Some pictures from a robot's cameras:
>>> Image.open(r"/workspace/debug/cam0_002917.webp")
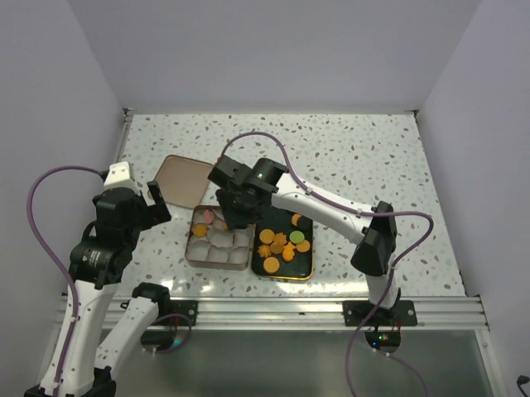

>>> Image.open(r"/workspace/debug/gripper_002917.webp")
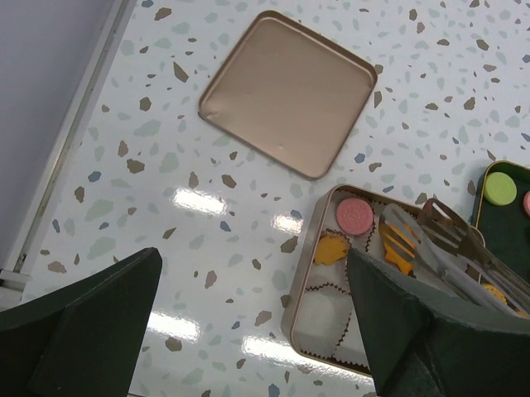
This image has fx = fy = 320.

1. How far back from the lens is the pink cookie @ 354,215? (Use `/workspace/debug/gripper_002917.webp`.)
~37.3 cm
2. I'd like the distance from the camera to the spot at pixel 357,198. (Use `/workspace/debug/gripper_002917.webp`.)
~37.6 cm
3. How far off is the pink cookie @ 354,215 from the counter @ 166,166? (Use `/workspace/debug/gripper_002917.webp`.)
~23.2 cm
